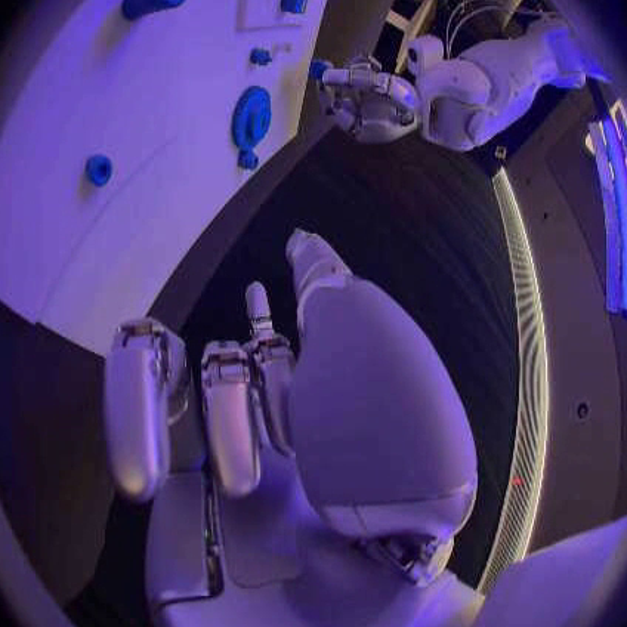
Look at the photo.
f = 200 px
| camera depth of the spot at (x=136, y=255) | 0.137 meters |
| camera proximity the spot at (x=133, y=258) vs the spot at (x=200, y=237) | the spot at (x=133, y=258) |
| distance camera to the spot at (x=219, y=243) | 0.293 meters |
